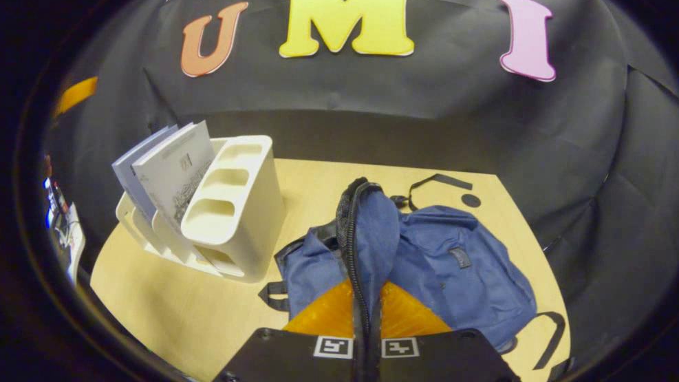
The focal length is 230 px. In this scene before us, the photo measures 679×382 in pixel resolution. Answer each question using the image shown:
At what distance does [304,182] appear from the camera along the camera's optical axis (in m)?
0.617

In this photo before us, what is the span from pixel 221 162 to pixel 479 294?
50.7cm

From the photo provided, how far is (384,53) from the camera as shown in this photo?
0.442 metres

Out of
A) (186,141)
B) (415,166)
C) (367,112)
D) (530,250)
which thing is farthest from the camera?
(415,166)

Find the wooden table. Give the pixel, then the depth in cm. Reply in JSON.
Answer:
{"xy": [203, 316], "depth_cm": 29.5}

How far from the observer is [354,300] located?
10.9 centimetres

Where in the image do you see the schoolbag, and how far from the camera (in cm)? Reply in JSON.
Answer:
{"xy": [451, 267], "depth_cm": 31.4}

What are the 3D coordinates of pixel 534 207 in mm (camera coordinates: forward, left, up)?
(553, -650, -55)

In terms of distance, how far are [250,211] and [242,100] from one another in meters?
0.489

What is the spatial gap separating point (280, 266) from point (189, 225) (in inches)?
7.01

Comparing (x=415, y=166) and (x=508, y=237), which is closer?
(x=508, y=237)

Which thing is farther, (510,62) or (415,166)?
(415,166)

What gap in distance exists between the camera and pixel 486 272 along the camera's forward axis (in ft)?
0.959

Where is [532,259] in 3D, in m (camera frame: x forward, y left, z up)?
(0.328, -0.405, -0.163)

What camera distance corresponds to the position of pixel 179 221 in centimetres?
30.0

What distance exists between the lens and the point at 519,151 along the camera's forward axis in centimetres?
49.2

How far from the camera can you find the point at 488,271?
11.45 inches

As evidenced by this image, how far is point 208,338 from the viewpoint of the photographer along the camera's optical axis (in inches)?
10.16

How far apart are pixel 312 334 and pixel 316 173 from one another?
0.593 metres
